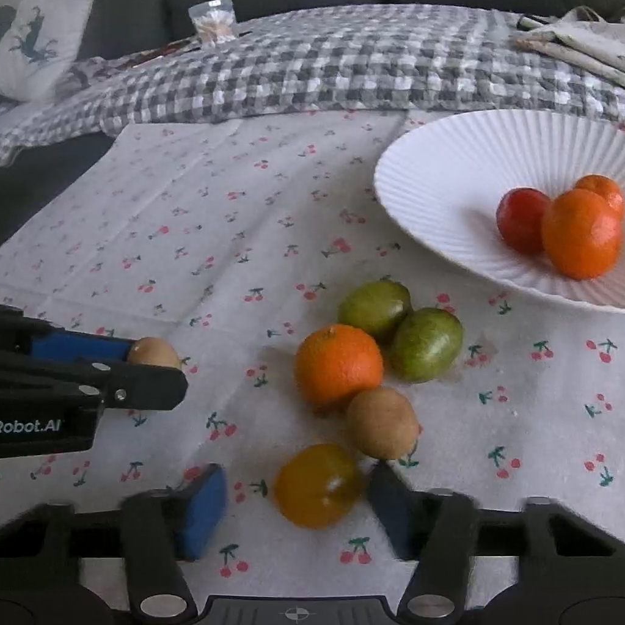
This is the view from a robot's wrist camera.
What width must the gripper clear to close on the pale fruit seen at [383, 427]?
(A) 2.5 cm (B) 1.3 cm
A

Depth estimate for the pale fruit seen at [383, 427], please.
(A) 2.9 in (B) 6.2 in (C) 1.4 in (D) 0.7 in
B

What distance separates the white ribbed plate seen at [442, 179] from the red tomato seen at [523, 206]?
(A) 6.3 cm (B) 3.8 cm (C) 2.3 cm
A

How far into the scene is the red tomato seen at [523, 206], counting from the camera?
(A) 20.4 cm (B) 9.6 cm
A

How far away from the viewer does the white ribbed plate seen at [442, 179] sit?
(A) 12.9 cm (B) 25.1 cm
B

